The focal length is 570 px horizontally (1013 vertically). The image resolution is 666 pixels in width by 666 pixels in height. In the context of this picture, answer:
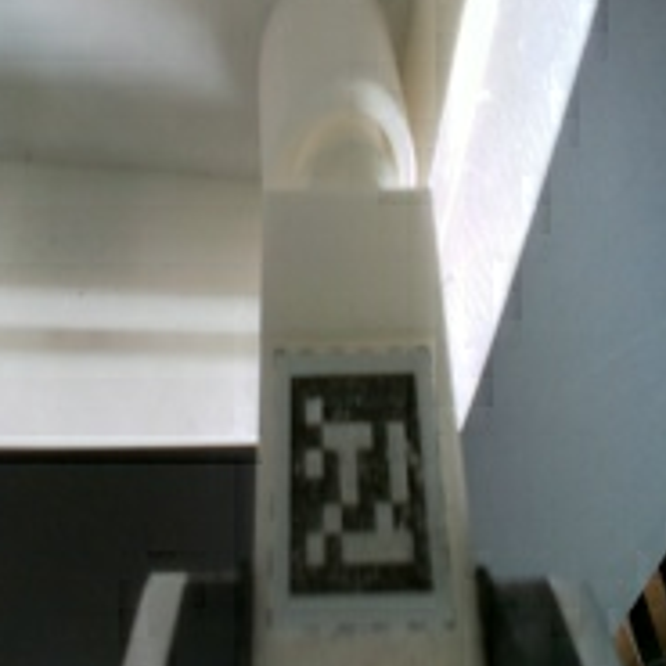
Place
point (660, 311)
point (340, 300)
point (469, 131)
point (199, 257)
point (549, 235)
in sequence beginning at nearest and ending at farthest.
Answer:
point (340, 300) < point (469, 131) < point (199, 257) < point (549, 235) < point (660, 311)

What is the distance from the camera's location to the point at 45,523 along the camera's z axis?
0.21 metres

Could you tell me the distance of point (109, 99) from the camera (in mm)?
138

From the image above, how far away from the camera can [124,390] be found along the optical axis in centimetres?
13.9

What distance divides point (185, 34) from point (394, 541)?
91mm

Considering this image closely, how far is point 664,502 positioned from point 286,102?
0.722 ft

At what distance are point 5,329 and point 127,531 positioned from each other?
9.5 cm

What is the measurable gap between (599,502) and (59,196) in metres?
0.22

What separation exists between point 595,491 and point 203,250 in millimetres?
184

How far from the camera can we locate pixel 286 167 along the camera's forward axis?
0.386 feet

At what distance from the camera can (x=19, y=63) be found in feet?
0.43

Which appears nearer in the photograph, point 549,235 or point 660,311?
point 549,235

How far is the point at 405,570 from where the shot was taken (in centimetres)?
7.3

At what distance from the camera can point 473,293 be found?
0.458 feet

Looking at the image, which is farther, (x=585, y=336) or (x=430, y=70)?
(x=585, y=336)

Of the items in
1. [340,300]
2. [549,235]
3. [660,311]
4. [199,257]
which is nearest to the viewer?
[340,300]

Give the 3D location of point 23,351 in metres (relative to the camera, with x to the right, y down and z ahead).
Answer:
(-0.072, 0.002, 0.132)

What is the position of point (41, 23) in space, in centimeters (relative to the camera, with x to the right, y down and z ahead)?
(-6.6, -3.9, 12.7)

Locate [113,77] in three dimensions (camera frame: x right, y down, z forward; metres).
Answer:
(-0.053, -0.034, 0.135)

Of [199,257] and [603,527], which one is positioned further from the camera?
[603,527]

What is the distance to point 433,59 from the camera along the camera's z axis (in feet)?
0.40

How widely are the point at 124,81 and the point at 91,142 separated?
0.01 meters

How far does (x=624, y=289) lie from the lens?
192 millimetres
